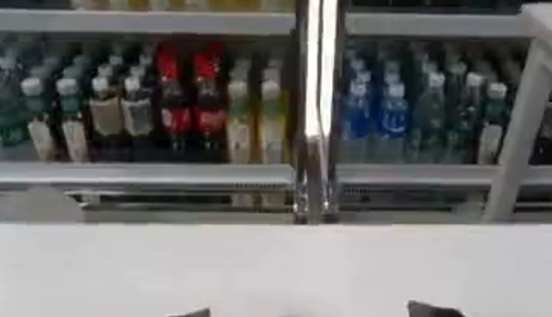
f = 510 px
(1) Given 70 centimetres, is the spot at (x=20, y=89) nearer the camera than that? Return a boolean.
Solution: False
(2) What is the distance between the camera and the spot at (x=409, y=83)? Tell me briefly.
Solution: About 110.7 centimetres from the camera.
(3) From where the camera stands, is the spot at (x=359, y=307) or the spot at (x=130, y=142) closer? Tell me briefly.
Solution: That would be the spot at (x=359, y=307).
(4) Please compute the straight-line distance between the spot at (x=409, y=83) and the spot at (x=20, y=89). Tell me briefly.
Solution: Around 83.3 centimetres, point to point.
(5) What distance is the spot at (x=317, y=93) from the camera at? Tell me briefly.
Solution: Around 98.8 centimetres.
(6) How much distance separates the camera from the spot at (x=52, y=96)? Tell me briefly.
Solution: It's roughly 112.1 centimetres from the lens.
